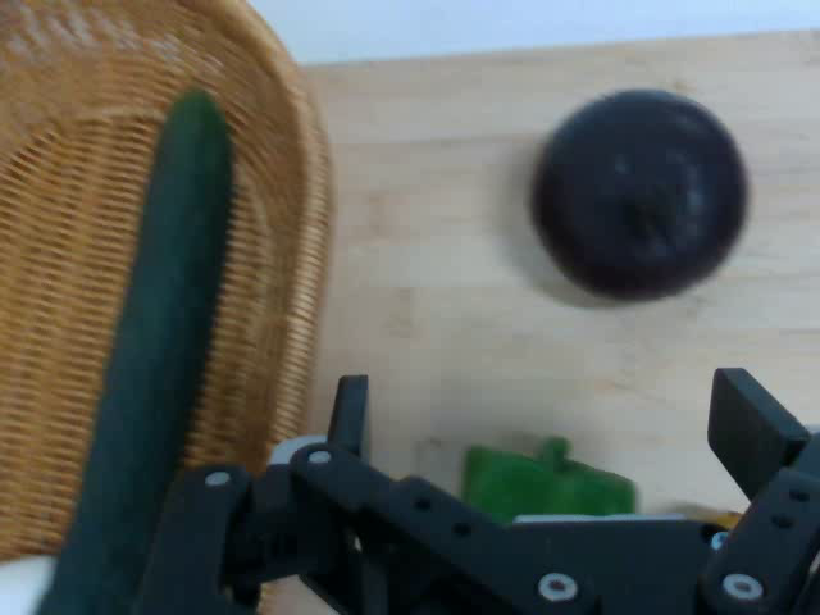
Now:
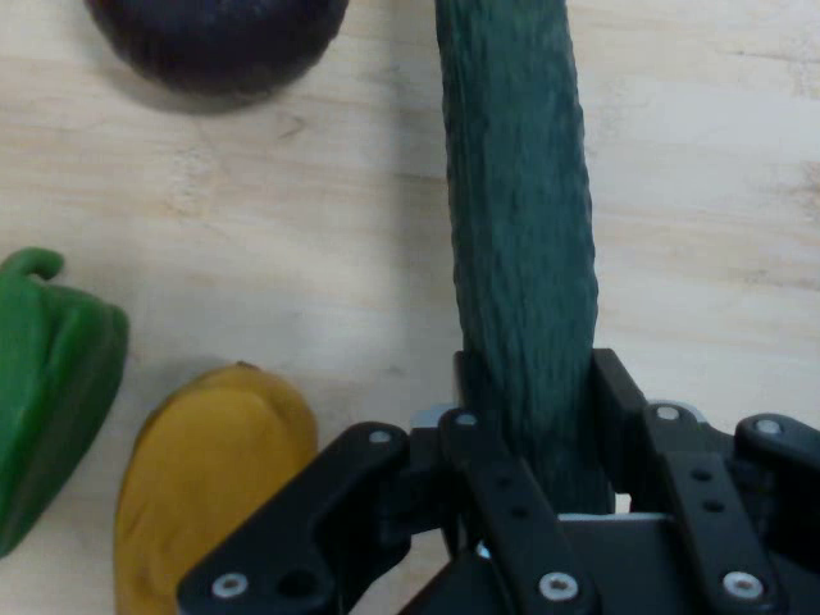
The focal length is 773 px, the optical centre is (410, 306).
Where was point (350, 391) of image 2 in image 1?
hidden
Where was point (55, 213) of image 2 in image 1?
[529, 400]
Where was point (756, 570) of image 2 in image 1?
on the gripper
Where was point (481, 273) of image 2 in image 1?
out of view
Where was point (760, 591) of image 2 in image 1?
on the gripper
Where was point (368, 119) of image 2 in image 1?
[753, 289]
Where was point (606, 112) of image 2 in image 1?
out of view
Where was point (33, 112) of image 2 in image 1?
[495, 325]
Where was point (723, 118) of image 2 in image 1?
out of view
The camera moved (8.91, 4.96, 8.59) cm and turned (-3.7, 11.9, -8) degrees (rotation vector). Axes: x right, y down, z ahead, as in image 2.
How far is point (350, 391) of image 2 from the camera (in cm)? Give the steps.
Same point in image 1: hidden, so can't triangulate
Estimated depth ≈ 24.0 cm
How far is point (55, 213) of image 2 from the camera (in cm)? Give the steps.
Same point in image 1: (529, 400)
Lens distortion: small
With the camera's turn undone = (529, 400) rotated by (3.7, -11.9, 8) degrees = (357, 353)
Shift in x = 357 − 55 = 302 px
Pixels from centre = 357 − 410 = -53 px
Depth = (focal length × move right − pixels from centre × move ahead) ÷ shift = (773 × 8.91 − (-53) × 8.59) ÷ 302 = (6887.43 − (-455.27)) ÷ 302 = 7342.7 ÷ 302 = 24.3 cm
